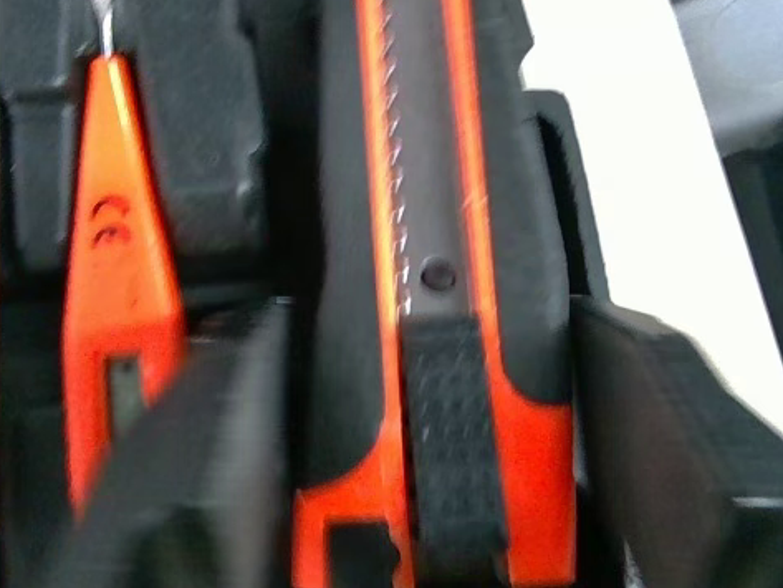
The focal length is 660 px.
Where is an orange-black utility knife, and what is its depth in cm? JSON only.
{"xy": [439, 423], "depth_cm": 8.4}
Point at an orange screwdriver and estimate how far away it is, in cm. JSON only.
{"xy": [123, 312], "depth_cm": 9.7}
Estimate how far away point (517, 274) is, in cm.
9.3
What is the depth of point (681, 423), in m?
0.066
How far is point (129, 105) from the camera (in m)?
0.110
